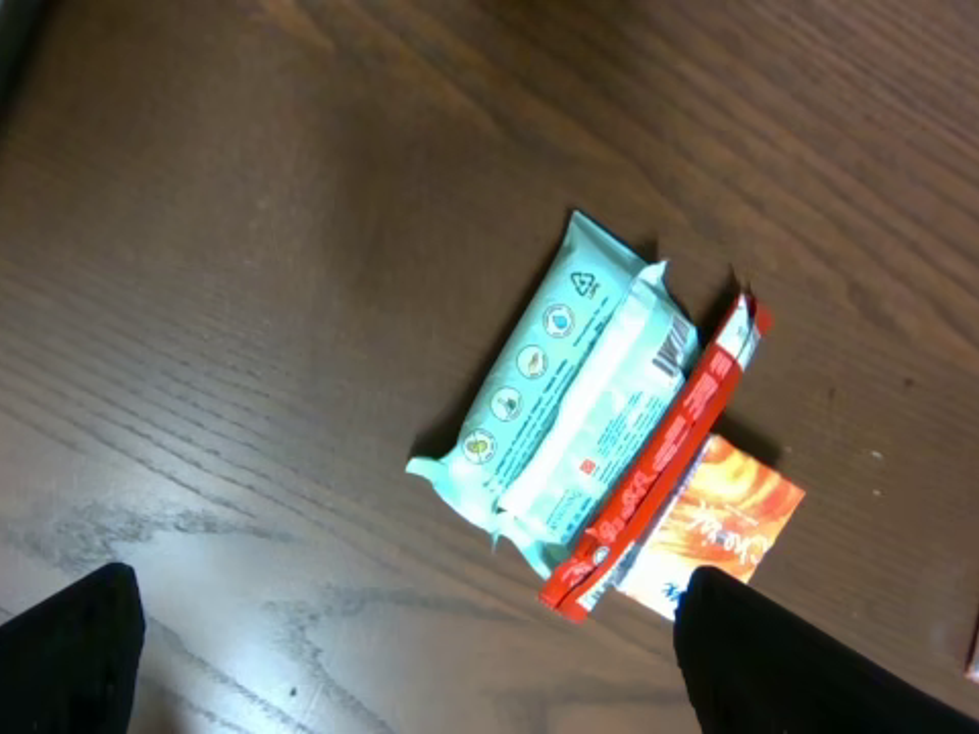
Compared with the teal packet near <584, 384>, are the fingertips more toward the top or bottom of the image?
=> Bottom.
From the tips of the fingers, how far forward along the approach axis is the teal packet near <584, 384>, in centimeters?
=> About 15.4 cm.
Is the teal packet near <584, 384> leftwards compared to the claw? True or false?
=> false
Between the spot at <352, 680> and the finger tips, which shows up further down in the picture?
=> The spot at <352, 680>.
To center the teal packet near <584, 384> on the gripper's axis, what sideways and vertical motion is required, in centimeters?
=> Right: 6.9 cm, down: 4.5 cm.
